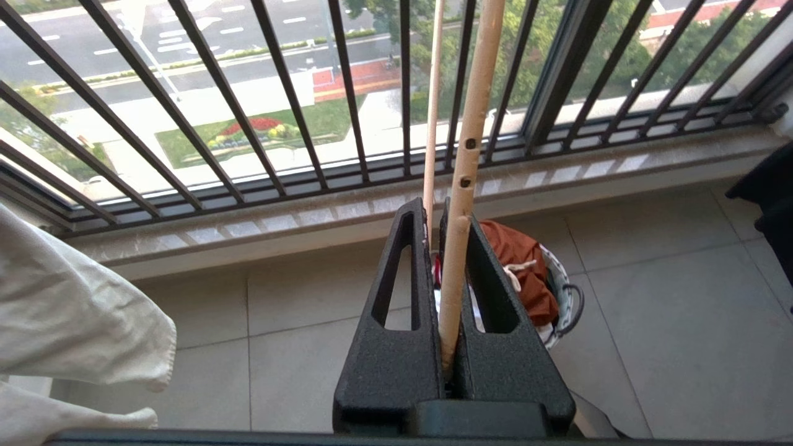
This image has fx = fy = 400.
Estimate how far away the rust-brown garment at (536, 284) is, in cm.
99.8
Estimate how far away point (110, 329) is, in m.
0.734
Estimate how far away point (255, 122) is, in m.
0.962
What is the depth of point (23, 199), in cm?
101.3
